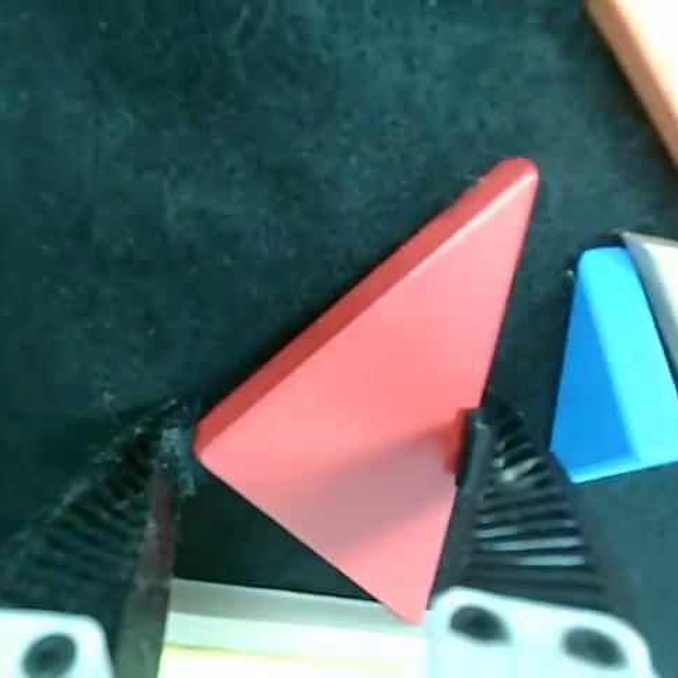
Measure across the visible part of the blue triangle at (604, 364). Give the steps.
Actual size: about 4.1 cm
Opposite edges: (581, 254), (628, 472)
Apparent size = sqrt((628 - 581)^2 + (472 - 254)^2) = 223 px
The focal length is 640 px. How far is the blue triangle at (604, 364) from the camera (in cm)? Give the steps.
Distance from the camera = focal length * actual size / apparent size = 640 * 4.1 / 223 = 11.8 cm
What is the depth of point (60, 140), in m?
0.102
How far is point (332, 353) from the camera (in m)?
0.111
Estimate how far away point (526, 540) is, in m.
0.089
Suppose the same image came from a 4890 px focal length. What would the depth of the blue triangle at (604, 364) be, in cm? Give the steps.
Distance from the camera = focal length * actual size / apparent size = 4890 * 4.1 / 223 = 89.9 cm
